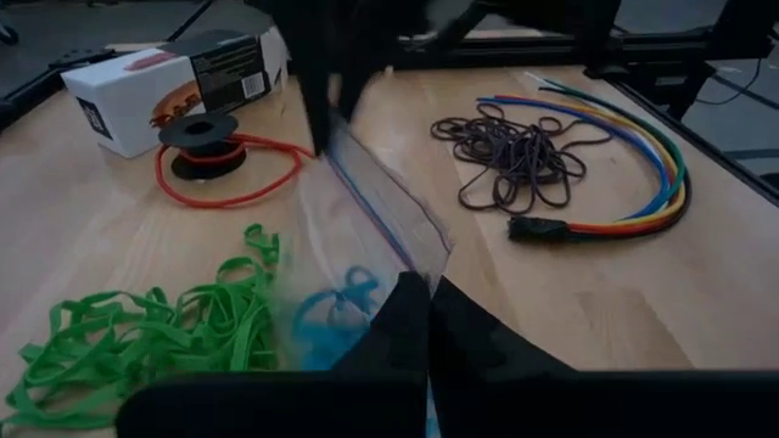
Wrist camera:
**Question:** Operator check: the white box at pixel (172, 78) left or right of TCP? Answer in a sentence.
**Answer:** From the hand's current position, the white box at pixel (172, 78) is to the left.

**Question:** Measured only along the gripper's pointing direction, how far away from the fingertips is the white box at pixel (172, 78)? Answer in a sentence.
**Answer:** The axial distance from the jaws to the white box at pixel (172, 78) is 12.1 inches.

